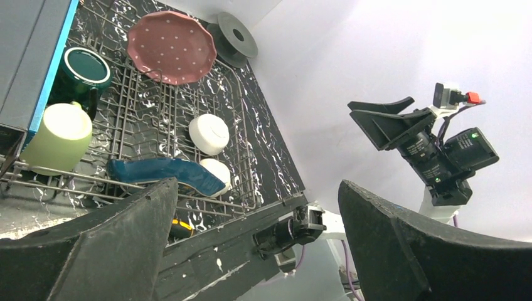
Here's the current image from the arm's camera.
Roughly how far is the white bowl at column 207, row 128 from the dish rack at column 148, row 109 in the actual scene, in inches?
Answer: 5.5 inches
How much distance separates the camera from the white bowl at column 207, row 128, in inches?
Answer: 26.0 inches
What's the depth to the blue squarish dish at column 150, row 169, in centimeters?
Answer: 41.9 centimeters
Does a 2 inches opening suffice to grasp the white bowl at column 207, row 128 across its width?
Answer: no
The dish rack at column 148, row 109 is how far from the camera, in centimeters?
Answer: 62.6 centimeters
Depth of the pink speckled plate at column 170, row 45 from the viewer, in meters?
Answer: 0.617 meters
